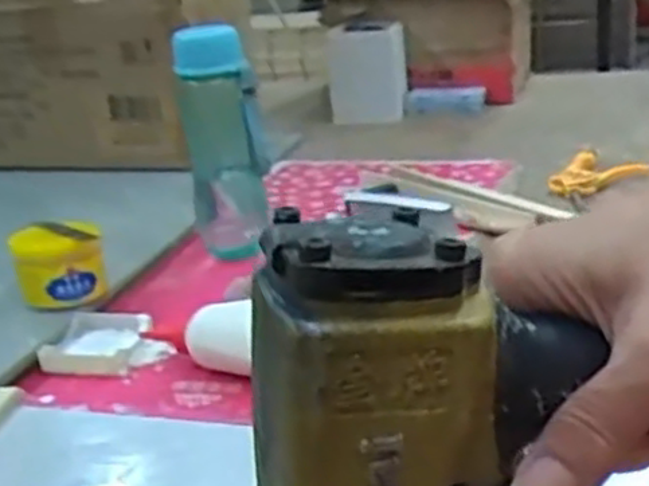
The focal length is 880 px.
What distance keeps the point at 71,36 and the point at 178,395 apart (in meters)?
0.649

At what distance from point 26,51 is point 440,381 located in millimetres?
1102

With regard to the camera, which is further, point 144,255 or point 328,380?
point 144,255

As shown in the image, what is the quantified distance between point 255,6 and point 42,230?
1.597 meters

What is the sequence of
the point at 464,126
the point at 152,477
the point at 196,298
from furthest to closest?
the point at 464,126 > the point at 196,298 > the point at 152,477

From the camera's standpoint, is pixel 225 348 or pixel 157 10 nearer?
pixel 225 348

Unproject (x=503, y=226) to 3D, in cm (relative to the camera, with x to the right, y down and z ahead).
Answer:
(18.8, -1.8, 92.6)

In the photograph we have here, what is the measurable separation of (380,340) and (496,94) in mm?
1365

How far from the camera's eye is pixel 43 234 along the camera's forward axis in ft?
2.650

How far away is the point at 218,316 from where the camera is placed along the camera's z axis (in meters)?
0.710

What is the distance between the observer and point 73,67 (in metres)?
1.189

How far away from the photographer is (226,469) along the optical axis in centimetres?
53.2

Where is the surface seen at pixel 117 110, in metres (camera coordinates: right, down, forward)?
(-0.281, -0.180, 1.215)

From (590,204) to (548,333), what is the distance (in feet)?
2.545

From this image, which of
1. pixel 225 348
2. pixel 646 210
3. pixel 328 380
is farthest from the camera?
pixel 225 348

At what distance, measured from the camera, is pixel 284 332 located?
0.720 feet

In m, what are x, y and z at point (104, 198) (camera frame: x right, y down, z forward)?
(-0.278, -0.057, 1.126)

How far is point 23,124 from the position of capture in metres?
1.258

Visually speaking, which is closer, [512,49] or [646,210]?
[646,210]

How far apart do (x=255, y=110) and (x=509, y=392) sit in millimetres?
690

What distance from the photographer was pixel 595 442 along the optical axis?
238 mm

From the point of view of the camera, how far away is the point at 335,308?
22.0 centimetres

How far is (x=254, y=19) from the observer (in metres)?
2.404
